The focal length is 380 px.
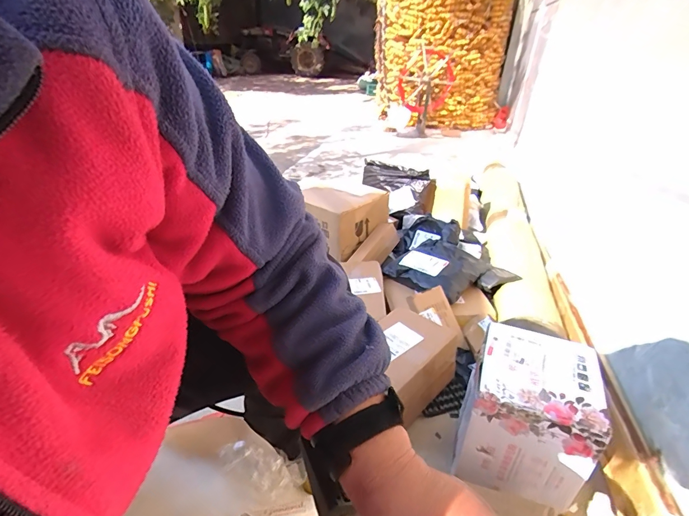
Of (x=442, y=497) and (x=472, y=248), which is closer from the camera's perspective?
(x=442, y=497)

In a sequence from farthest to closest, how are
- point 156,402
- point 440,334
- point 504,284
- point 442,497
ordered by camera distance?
1. point 504,284
2. point 440,334
3. point 442,497
4. point 156,402

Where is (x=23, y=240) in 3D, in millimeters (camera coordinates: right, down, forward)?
(-110, -6, 131)

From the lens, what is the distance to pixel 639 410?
2.276 feet

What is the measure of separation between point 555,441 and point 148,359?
55.5cm

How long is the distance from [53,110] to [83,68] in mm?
19

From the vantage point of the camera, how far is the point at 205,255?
24.8cm

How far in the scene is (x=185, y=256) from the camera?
240 mm

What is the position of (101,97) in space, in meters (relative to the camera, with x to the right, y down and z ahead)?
(-0.091, -0.061, 0.143)

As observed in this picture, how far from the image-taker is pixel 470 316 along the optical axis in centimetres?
102.1

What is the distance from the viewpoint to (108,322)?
165 mm

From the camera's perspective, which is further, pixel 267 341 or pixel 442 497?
pixel 267 341

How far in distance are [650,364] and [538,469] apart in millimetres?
309

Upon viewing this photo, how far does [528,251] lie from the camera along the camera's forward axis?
1311 millimetres

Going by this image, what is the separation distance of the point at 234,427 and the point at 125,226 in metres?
0.543

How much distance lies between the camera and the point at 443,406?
0.846 m

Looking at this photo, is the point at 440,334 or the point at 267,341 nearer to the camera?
the point at 267,341

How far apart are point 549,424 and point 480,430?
0.099 metres

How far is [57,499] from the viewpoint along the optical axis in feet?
0.447

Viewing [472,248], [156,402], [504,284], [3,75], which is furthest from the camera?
[472,248]

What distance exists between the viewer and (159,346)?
0.657ft

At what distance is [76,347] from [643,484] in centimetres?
75.7

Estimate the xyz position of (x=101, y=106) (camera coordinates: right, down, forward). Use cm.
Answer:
(-9.2, -5.7, 14.4)
